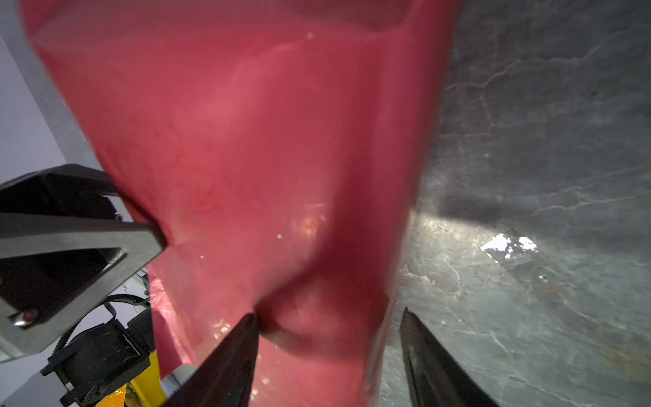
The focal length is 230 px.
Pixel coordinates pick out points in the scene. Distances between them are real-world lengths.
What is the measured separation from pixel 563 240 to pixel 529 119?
2.05 inches

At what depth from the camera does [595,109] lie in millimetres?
80

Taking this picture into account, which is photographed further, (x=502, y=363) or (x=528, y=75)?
(x=502, y=363)

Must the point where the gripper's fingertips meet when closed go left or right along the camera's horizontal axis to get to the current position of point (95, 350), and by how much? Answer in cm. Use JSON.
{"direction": "left", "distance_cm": 32.2}

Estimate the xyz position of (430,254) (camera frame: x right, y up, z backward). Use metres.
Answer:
(0.058, -0.031, -0.132)

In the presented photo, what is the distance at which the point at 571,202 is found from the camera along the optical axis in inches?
3.64

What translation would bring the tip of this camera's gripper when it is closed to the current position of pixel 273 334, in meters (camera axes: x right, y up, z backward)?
(-0.022, -0.004, -0.002)

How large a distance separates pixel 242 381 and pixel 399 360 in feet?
0.471

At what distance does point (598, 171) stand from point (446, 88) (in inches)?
2.48

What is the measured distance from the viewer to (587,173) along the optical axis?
8.7cm

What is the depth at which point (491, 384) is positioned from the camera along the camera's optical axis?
0.144 metres

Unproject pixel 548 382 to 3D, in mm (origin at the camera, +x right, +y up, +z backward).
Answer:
(121, -96, -126)

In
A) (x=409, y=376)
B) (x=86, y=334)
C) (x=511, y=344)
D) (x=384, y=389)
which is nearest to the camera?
(x=409, y=376)

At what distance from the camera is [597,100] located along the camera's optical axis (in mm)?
79

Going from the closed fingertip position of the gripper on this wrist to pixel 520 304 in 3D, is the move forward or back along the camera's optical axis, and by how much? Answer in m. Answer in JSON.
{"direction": "forward", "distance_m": 0.023}

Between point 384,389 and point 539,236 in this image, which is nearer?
point 539,236

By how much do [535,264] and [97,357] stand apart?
1.618ft

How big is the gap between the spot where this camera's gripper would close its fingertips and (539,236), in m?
0.101

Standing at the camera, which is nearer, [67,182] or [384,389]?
[67,182]

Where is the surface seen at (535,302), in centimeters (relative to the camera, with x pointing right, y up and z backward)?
(10.3, -5.0, -11.4)

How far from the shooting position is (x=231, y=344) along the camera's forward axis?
7.6 cm

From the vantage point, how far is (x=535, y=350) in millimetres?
123

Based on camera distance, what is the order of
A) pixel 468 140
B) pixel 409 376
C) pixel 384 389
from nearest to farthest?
pixel 409 376 → pixel 468 140 → pixel 384 389

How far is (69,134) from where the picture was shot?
0.371 metres

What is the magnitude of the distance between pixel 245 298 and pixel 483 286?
0.401ft

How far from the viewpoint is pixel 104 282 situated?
114 mm
